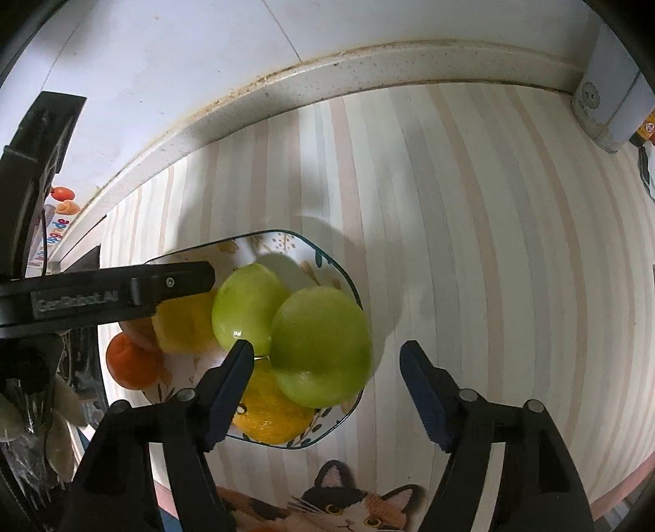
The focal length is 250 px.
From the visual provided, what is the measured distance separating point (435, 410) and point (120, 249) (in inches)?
17.08

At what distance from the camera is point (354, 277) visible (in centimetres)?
18.1

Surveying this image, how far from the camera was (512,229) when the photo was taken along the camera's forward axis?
146mm

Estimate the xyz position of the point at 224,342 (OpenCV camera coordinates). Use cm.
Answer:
(-6.4, 4.0, 14.8)

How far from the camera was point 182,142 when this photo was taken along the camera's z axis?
0.235 m

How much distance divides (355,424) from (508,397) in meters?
0.118

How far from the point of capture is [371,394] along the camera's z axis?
0.546 ft

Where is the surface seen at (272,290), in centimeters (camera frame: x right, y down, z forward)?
(-3.2, 0.7, 14.9)

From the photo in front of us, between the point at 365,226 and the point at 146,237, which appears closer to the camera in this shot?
the point at 365,226

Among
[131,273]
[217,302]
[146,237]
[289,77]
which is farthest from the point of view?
[146,237]

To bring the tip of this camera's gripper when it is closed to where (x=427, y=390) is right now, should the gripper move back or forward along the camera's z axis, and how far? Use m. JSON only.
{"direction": "back", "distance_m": 0.050}

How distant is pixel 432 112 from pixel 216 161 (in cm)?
22.7

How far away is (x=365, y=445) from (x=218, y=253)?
7.57 inches

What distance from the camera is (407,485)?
0.146 meters

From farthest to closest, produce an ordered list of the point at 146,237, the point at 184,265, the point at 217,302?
1. the point at 146,237
2. the point at 217,302
3. the point at 184,265

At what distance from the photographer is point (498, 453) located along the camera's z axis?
0.416ft

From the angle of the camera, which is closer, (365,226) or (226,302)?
(226,302)

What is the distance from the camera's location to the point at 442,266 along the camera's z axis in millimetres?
162

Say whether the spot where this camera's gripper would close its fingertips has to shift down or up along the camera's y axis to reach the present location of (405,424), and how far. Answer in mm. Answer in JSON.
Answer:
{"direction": "down", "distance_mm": 70}

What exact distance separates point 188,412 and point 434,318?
15.3cm

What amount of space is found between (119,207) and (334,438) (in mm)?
465

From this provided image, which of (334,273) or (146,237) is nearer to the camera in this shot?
(334,273)

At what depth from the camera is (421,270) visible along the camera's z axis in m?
0.166

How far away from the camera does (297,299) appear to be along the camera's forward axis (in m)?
0.126

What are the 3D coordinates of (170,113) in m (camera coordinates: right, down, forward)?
(-0.172, -0.182, 0.195)

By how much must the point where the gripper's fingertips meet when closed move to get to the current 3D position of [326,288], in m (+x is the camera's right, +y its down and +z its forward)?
(-0.001, -0.031, 0.001)

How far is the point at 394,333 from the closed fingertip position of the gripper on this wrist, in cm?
6.0
